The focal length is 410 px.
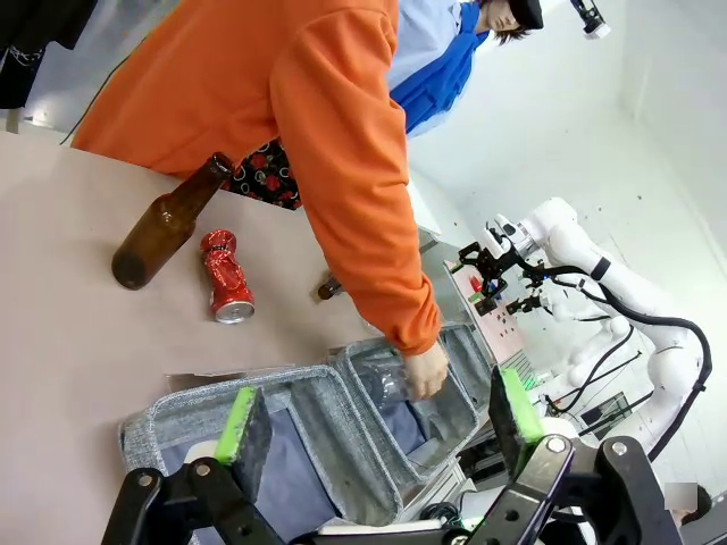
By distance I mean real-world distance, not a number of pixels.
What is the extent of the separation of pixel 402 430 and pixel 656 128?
3.342 meters

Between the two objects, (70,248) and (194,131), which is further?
(194,131)

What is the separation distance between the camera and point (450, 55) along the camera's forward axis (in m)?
1.079

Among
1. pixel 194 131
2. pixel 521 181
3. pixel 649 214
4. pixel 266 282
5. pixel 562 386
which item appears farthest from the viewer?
pixel 521 181

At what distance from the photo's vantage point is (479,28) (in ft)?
3.647

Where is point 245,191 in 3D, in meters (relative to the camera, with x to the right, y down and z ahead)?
(-0.395, -0.293, 1.324)

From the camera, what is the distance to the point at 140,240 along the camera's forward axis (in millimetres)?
374

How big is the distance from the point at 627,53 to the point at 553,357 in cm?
255.4

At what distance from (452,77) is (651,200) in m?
2.843

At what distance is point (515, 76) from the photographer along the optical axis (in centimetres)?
230.3

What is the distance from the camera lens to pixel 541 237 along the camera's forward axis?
2.955 ft

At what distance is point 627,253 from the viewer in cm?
304.3

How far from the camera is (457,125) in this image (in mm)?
2653

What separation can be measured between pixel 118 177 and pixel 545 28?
237.4 centimetres

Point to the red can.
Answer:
[224, 277]

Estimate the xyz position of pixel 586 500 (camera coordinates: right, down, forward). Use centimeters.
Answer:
(5.8, 5.8, 8.6)

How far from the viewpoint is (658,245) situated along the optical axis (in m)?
2.888
